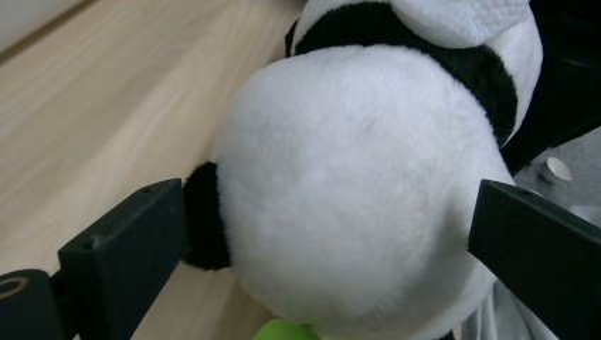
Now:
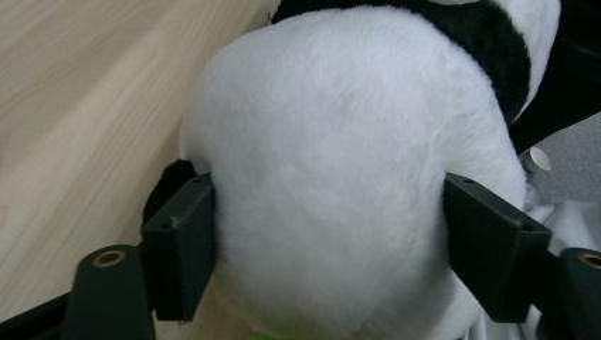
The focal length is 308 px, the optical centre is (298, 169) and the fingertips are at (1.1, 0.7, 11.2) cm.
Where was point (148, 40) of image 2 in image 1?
[171, 77]
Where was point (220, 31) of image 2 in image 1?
[232, 66]
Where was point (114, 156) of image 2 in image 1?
[145, 176]
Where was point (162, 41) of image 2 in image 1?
[183, 77]
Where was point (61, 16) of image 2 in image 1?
[100, 62]
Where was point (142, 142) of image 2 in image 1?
[169, 163]
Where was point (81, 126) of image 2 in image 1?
[118, 153]
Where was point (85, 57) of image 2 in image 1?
[120, 95]
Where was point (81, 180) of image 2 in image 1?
[119, 197]
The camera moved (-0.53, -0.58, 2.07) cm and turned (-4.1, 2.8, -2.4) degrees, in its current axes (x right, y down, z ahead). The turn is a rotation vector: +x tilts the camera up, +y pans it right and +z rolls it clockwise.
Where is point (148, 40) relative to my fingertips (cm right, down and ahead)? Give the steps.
Match in image 1: (171, 77)
Lens distortion: small
Corrected for the turn = (171, 77) rotated by (4.1, -2.8, 2.4) degrees = (154, 44)
Shift in x = 154 - 148 = 6 px, too small to triangulate
Depth ≈ 19.1 cm
Right of the camera ≈ -9.5 cm
Down from the camera ≈ -8.1 cm
From the fingertips = (right, down, depth) - fingertips = (-9.5, -8.1, 19.1) - (1.1, 0.7, 11.2) = (-10.6, -8.8, 7.9) cm
Is that point where the fingertips would close? no
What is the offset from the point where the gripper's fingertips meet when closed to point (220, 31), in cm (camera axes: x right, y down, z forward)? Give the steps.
Match in image 1: (232, 66)
Lens distortion: small
Corrected for the turn = (232, 66) rotated by (4.1, -2.8, 2.4) degrees = (219, 36)
Shift in y = 36 - 31 = 5 px, too small to triangulate
Depth ≈ 21.3 cm
Right of the camera = (x - centre x) × depth / focal length = (220 - 298) × 21.3 / 308 = -5.4 cm
Down from the camera = (y - centre y) × depth / focal length = (31 - 169) × 21.3 / 308 = -9.5 cm
From the fingertips = (right, down, depth) - fingertips = (-5.4, -9.5, 21.3) - (1.1, 0.7, 11.2) = (-6.5, -10.2, 10.1) cm
Is that point where the fingertips would close? no
